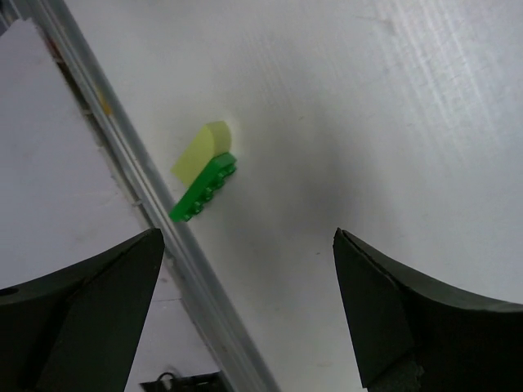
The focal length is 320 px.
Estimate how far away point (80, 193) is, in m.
0.311
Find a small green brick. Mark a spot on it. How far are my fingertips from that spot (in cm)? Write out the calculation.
Where the fingertips would meet: at (248, 236), depth: about 14.9 cm
Small green brick: at (221, 167), depth: about 23.0 cm
Forward = object depth - fingertip depth = 23.0 - 14.9 = 8.1 cm
Right of the fingertips: about -2.3 cm
Down from the fingertips: about -4.0 cm
Distance = sqrt(forward^2 + right^2 + down^2) = sqrt(8.1^2 + (-2.3)^2 + (-4.0)^2) = 9.3 cm
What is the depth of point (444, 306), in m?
0.063
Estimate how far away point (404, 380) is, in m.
0.079
